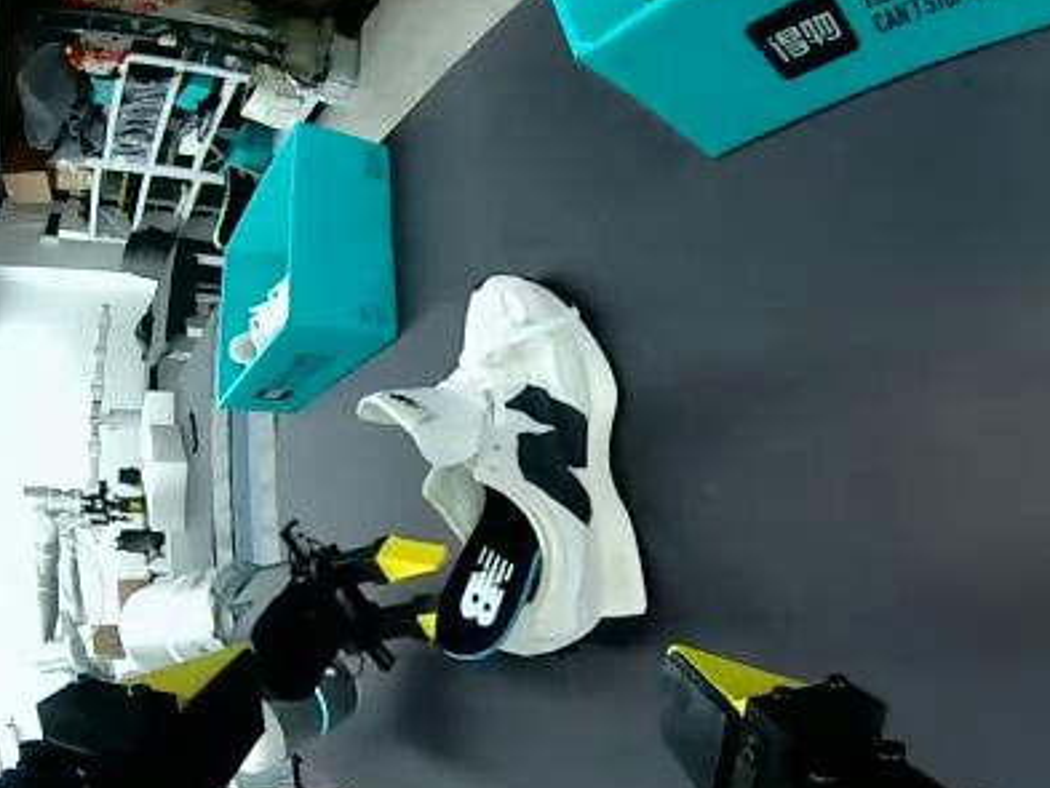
I'm curious how long the insole is. [cm] Digits only.
=> 10.0
Range to the shoe located at (514, 434) (cm)? Digits only.
=> 36.2
